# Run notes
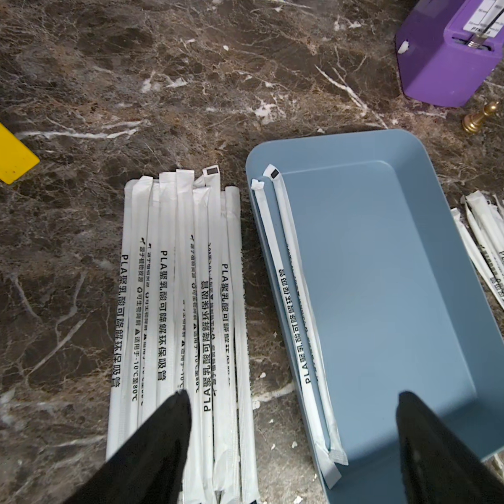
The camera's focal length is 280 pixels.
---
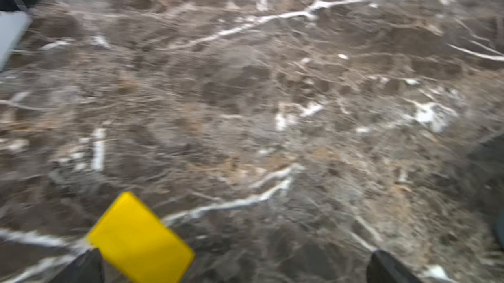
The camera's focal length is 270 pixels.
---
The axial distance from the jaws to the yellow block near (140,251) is 4 centimetres.
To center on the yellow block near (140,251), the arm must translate left.
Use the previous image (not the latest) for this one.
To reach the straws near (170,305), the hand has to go left.
